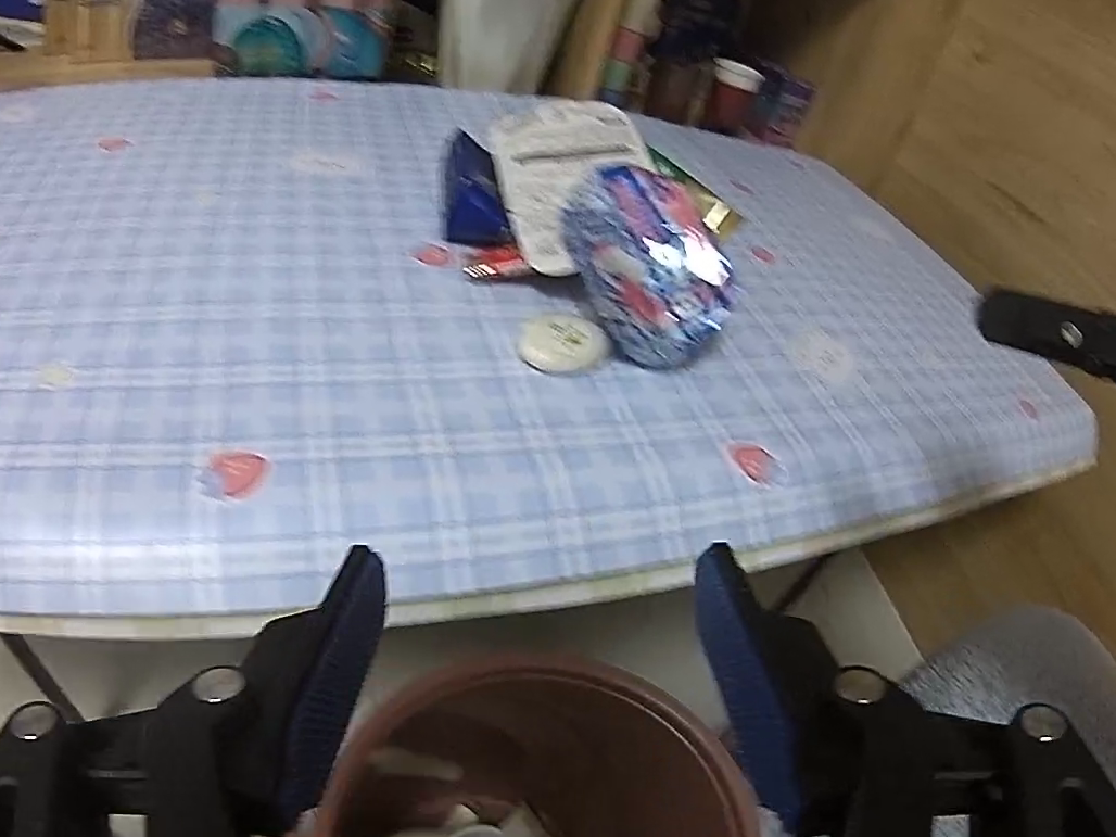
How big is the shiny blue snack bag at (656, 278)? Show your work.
True size ~ 12.5 cm
Opposite edges: (591, 172), (701, 351)
Size in pixels = sqrt((701 - 591)**2 + (351 - 172)**2) = 210 px
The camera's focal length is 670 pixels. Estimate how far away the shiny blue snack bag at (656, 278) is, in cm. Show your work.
Depth = focal length * true size / size in pixels = 670 * 12.5 / 210 = 39.9 cm
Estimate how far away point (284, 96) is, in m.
0.595
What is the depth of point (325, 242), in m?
0.405
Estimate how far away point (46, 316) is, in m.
0.293
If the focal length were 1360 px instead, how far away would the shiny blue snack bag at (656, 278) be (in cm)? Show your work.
Depth = focal length * true size / size in pixels = 1360 * 12.5 / 210 = 81.0 cm
